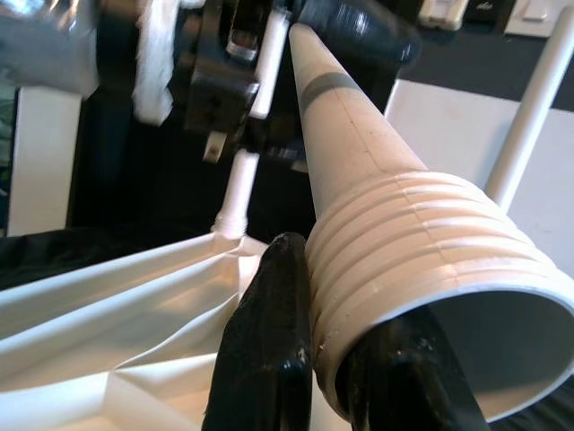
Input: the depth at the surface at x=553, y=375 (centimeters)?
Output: 6.6 centimeters
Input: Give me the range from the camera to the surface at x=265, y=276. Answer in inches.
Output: 2.7 inches
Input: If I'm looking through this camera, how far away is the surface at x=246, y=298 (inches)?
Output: 2.6 inches
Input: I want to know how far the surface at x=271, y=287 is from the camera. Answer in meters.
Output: 0.064 meters
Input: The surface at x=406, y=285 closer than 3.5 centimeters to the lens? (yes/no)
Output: no
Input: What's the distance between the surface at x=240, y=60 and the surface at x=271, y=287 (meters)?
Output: 0.122 meters
